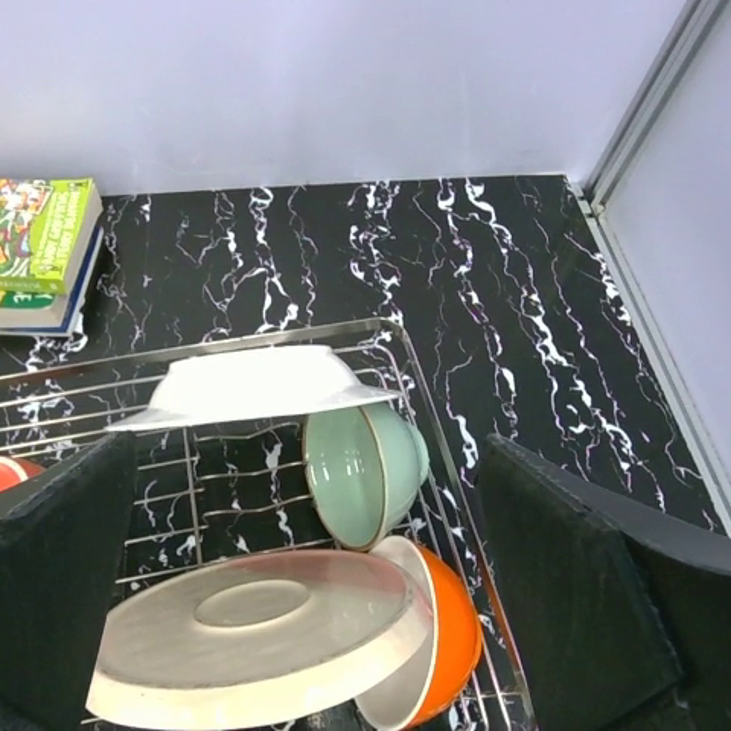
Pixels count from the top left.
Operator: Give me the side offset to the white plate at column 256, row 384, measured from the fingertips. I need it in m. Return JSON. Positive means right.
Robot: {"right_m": -0.03}
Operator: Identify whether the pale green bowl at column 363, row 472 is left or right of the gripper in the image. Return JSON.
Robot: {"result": "right"}
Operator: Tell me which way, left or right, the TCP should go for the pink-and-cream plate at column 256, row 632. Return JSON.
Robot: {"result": "left"}
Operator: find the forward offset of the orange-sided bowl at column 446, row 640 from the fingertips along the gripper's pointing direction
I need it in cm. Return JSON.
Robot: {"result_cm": 2}
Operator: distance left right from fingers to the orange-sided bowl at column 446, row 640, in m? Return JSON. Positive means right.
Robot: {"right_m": 0.08}
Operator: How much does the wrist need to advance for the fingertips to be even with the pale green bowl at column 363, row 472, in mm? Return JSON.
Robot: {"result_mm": 159}
